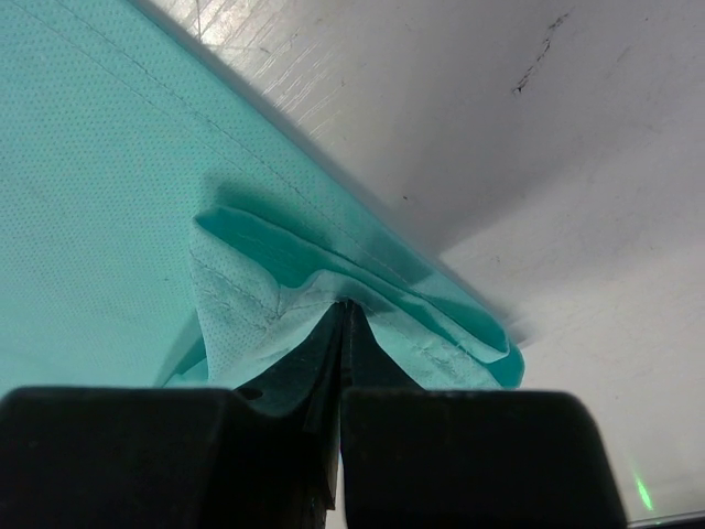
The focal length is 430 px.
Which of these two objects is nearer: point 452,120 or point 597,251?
point 452,120

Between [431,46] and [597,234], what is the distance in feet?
0.247

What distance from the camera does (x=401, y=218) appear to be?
0.127 metres

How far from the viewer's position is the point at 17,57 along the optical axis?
0.099m

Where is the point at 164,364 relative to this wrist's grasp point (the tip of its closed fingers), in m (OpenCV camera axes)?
(-0.080, 0.026, 0.037)

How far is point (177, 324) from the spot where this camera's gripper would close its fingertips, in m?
0.068

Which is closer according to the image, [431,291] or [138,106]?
[138,106]

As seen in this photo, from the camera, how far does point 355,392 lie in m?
0.035

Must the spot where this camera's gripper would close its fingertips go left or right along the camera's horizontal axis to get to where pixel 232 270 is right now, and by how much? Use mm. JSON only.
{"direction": "left", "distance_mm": 33}

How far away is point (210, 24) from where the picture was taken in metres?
0.093

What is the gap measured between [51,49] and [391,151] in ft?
0.269

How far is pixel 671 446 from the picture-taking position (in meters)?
0.223

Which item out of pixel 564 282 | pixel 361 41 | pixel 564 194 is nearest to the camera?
pixel 361 41

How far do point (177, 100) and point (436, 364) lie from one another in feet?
0.383

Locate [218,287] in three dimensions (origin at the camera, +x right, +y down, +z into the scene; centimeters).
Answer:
(-4.4, 0.8, 13.2)

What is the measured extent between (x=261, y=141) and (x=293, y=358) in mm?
55

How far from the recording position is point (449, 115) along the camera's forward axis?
0.104m

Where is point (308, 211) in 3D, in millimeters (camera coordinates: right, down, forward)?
(-15, -15, 125)

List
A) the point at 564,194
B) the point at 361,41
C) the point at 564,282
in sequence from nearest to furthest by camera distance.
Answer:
the point at 361,41
the point at 564,194
the point at 564,282

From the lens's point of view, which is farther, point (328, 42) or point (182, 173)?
point (182, 173)

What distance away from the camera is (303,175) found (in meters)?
0.117

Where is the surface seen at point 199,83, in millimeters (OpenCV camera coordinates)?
(-38, -42, 101)

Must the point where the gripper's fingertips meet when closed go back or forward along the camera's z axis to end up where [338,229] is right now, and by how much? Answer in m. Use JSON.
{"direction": "back", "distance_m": 0.020}

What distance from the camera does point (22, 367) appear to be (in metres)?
0.194

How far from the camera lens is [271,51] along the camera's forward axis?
0.315ft

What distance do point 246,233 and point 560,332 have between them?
0.118 metres

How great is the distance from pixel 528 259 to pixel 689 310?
0.066 m
